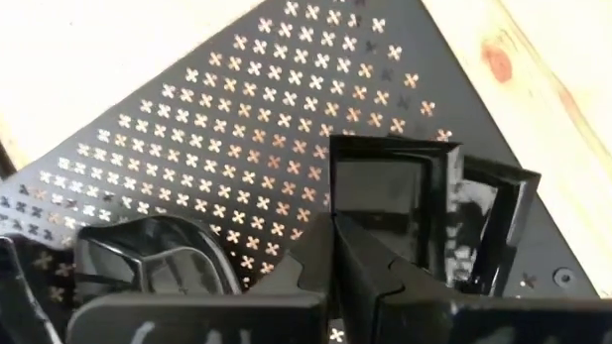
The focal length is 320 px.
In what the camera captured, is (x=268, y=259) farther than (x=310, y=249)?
Yes

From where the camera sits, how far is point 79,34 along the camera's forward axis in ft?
1.136

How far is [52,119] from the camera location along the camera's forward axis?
1.162 ft

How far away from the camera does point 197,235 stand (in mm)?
156

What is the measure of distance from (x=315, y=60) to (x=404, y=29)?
46mm

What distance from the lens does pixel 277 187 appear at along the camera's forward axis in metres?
0.172

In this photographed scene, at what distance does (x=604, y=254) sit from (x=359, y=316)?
312mm

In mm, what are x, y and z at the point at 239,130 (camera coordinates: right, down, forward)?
(-36, -22, 174)

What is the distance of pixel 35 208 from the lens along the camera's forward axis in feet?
0.644

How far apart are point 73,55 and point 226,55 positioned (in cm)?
28.0

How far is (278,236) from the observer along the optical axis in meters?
0.173

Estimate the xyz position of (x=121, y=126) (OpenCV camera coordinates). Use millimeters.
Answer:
(-106, -26, 185)

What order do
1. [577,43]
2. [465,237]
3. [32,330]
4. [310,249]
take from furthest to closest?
[577,43] > [32,330] > [465,237] > [310,249]

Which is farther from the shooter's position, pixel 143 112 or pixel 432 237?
pixel 143 112

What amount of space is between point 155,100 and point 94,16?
0.249 m

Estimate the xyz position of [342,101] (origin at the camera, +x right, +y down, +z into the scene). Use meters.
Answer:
(0.019, -0.036, 0.165)

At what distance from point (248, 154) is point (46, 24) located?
0.346m

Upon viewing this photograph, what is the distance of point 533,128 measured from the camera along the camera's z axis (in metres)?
0.275

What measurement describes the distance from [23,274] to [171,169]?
82 mm

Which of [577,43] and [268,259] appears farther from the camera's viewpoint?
[577,43]

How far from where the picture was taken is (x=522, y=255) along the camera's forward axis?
0.152 metres

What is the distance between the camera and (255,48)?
171 millimetres

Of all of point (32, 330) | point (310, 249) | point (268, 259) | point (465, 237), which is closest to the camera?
point (310, 249)
